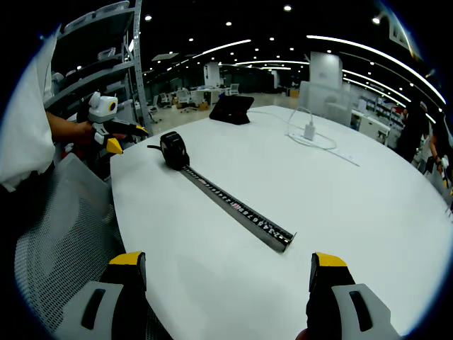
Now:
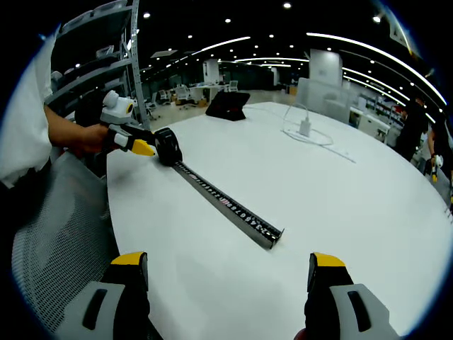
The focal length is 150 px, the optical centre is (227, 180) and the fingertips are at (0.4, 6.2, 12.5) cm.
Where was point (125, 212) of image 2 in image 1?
[132, 215]
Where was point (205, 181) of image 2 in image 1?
[215, 186]
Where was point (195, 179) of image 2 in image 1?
[204, 184]
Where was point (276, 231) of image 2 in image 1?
[288, 234]
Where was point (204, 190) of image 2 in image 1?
[214, 195]
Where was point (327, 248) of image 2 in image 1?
[334, 249]
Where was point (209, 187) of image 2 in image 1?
[219, 192]
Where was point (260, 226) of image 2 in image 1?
[273, 230]
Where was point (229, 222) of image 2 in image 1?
[241, 227]
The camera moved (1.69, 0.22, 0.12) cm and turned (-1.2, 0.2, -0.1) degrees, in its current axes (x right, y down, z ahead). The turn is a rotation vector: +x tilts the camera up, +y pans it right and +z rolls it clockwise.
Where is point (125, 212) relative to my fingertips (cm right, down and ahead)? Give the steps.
Match in image 1: (132, 215)
Lens distortion: too large to triangulate
Depth by eye ≈ 23.7 cm
Right of the camera ≈ -19.8 cm
Down from the camera ≈ 6.1 cm
Offset = (right, down, depth) - fingertips = (-19.8, 6.1, 23.7) - (0.4, 6.2, 12.5) = (-20.2, -0.1, 11.2) cm
If I closed now, would that point be between the fingertips? no
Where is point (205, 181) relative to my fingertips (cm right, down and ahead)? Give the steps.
Match in image 1: (215, 186)
Lens distortion: small
With the camera's turn undone = (215, 186) rotated by (1.2, -0.2, 0.1) degrees = (214, 183)
Parallax in x = 214 - 205 = 9 px, too small to triangulate
Depth by eye ≈ 28.5 cm
Right of the camera = (x - centre x) * depth / focal length = (205 - 227) * 28.5 / 150 = -4.2 cm
Down from the camera = (y - centre y) * depth / focal length = (181 - 180) * 28.5 / 150 = 0.2 cm
Offset = (right, down, depth) - fingertips = (-4.2, 0.2, 28.5) - (0.4, 6.2, 12.5) = (-4.6, -6.0, 16.0) cm
If I closed now, would that point be between the fingertips? no
